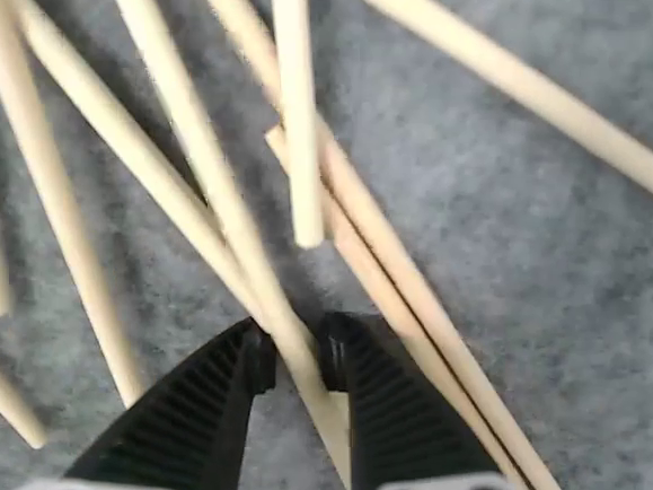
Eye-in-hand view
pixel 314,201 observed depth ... 11 cm.
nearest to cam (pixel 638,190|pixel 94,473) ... Pixel 94,473.
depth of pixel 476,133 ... 11 cm.
